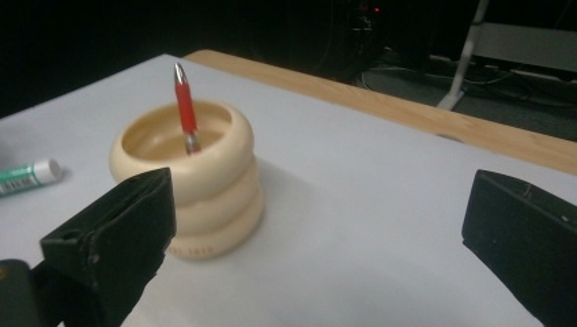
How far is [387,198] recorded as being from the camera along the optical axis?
27.8 centimetres

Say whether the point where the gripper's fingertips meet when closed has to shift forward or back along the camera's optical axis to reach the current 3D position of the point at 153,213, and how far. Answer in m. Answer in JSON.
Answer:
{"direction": "back", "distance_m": 0.040}

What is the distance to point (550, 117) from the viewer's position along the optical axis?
1406 mm

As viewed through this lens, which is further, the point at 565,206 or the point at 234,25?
the point at 234,25

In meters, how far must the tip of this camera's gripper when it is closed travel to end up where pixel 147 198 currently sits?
0.060

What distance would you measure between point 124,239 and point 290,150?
11.12 inches

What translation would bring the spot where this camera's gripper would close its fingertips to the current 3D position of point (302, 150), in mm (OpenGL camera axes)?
(9, 24, -227)

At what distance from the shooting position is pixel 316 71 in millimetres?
1615

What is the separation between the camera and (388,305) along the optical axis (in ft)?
0.673

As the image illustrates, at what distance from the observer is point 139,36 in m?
0.797

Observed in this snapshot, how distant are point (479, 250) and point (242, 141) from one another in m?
0.155

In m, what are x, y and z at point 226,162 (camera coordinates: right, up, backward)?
(-0.040, 0.001, -0.194)

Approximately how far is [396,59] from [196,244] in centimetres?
209.8

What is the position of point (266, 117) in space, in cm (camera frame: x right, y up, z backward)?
(-2.8, 6.2, -39.6)

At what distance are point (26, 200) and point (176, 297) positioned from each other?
217 mm

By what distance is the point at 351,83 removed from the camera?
179.1cm

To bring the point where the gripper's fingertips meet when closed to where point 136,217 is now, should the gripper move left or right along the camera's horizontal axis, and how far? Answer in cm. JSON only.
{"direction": "left", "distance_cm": 4.3}

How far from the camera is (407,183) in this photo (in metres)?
0.290

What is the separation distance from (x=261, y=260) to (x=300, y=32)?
148.1 centimetres

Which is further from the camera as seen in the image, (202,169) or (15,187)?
(15,187)

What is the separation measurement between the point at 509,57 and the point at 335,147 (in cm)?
146.7

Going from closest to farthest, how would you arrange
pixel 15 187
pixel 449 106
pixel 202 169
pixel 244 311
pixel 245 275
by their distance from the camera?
1. pixel 202 169
2. pixel 244 311
3. pixel 245 275
4. pixel 15 187
5. pixel 449 106

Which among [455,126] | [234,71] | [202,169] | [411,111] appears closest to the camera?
[202,169]

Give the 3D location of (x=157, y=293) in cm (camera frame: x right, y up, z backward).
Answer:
(-9.8, -9.7, -22.1)

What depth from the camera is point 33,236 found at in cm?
27.0

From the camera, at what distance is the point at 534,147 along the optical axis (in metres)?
0.347

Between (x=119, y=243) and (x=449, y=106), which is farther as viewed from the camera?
(x=449, y=106)
